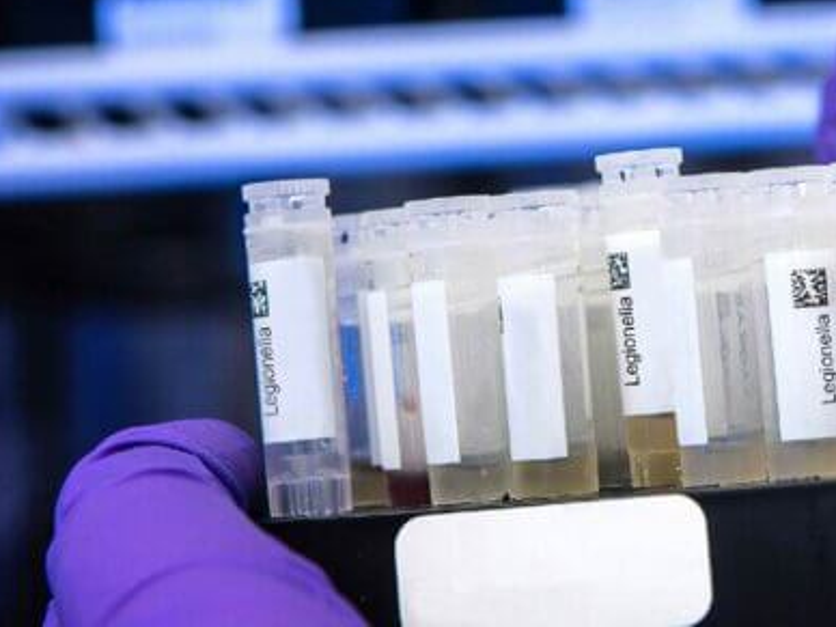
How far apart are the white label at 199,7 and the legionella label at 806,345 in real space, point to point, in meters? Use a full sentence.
In the real scene, the white label at 199,7 and the legionella label at 806,345 are separated by 0.461 meters, point to point.
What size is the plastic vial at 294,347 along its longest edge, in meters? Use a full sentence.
Tip to tip, the plastic vial at 294,347 measures about 0.046 meters.
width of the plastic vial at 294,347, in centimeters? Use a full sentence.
Width-wise, the plastic vial at 294,347 comes in at 1.1 centimeters.
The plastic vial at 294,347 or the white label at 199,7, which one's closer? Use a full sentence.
When the white label at 199,7 and the plastic vial at 294,347 are compared by distance to the camera, the closer is the plastic vial.
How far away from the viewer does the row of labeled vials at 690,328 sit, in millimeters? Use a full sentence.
The row of labeled vials at 690,328 has a depth from the camera of 482 millimeters.
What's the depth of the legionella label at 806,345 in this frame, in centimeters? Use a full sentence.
The depth of the legionella label at 806,345 is 47.7 centimeters.
